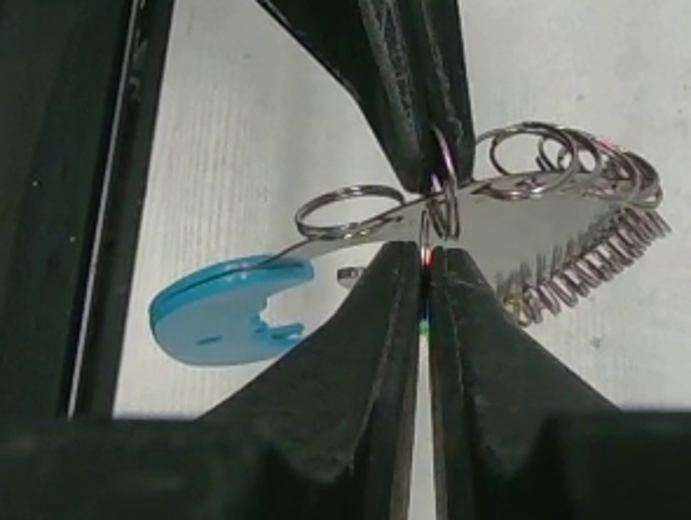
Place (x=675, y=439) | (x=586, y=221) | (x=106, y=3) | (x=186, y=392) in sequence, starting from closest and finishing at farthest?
1. (x=675, y=439)
2. (x=586, y=221)
3. (x=186, y=392)
4. (x=106, y=3)

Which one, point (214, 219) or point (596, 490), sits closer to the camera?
point (596, 490)

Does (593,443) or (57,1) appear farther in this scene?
(57,1)

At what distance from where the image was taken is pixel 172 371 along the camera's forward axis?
447 mm

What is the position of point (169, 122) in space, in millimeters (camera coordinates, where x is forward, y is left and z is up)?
(472, 88, 70)

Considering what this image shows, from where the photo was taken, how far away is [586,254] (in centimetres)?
19.3

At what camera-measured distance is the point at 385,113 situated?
17.0 centimetres

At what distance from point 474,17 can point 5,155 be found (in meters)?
0.246

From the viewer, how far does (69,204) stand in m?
0.466

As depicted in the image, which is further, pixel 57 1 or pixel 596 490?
pixel 57 1

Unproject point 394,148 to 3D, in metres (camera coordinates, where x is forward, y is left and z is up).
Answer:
(0.170, -0.009, 0.021)

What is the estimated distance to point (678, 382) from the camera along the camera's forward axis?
427 mm

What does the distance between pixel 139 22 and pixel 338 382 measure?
0.432 m

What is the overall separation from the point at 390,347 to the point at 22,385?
0.383 metres

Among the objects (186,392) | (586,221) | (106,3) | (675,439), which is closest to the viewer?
(675,439)

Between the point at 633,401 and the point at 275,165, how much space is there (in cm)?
20.6

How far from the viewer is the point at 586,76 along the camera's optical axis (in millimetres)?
459

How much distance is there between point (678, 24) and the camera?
1.512 ft

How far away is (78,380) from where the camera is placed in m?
0.453

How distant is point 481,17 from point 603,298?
0.158 meters

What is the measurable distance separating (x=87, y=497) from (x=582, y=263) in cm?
17.3

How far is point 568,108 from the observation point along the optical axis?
0.456 meters

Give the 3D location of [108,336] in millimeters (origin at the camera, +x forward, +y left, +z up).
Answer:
(455, 110, -34)
